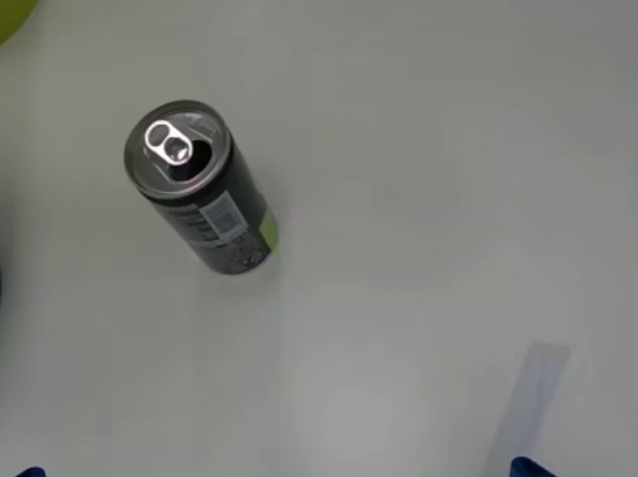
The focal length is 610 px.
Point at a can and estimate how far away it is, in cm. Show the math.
Position in the image: (203, 194)
Edge pixels: (158, 212), (245, 168)
Apparent size = √((245 - 158)² + (212 - 168)²) = 97 px
Physical size ≈ 4.8 cm
Distance = focal length · physical size / apparent size = 610 · 4.8 / 97 = 30.2 cm
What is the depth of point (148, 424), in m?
0.36
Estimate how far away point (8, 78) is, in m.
0.47
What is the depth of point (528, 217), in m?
0.35
